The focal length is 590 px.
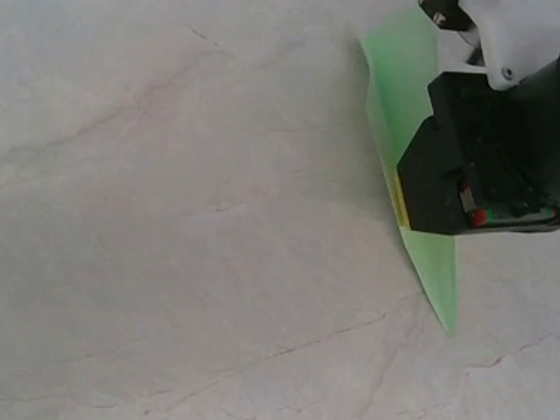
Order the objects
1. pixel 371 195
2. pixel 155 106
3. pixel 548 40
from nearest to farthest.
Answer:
pixel 548 40
pixel 155 106
pixel 371 195

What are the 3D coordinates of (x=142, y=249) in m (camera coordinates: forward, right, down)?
(0.281, -0.067, 0.019)

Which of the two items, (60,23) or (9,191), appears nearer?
(9,191)

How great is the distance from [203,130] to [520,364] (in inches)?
8.74

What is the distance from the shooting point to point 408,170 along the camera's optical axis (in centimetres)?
30.6

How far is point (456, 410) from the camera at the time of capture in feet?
1.009

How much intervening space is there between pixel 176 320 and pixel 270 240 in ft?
0.225

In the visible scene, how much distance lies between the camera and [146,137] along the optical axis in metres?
0.310

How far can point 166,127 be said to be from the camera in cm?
31.7

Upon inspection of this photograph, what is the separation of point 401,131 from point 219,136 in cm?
11.4

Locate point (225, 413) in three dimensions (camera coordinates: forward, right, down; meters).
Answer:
(0.261, -0.025, 0.093)

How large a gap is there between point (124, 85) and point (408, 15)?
0.707 ft

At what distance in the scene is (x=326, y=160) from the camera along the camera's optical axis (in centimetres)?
34.8

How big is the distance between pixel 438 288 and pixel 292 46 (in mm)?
173

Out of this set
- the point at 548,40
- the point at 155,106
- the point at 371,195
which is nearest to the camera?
the point at 548,40

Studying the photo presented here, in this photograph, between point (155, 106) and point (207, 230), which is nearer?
point (207, 230)

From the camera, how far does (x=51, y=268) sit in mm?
260

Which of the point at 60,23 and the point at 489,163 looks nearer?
the point at 489,163

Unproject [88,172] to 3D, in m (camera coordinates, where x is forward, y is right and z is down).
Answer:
(0.288, -0.096, -0.019)

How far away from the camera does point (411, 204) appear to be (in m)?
0.307

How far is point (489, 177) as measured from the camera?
25.2cm

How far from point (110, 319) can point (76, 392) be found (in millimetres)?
36

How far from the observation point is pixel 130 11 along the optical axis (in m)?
0.343
